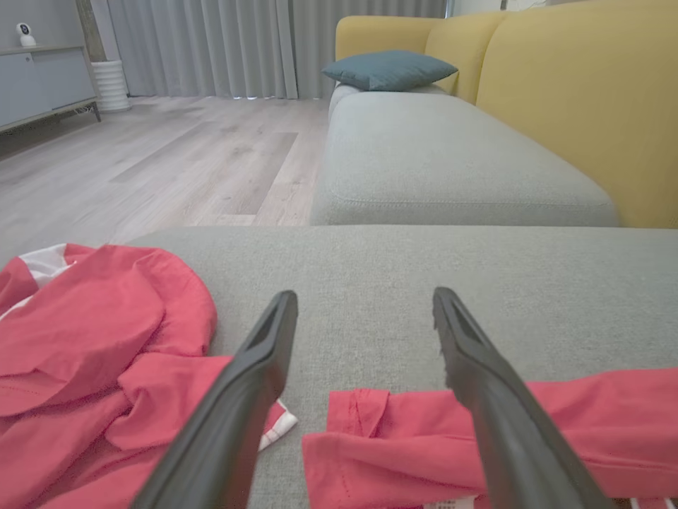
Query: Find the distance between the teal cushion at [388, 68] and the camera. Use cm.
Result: about 153.8 centimetres
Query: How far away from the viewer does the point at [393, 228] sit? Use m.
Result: about 0.432 metres
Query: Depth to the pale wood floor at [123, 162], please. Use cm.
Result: about 181.5 centimetres
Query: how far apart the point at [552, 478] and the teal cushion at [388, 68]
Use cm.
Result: about 172.7 centimetres
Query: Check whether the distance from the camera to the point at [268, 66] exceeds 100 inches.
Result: yep
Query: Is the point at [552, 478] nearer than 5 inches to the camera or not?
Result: yep
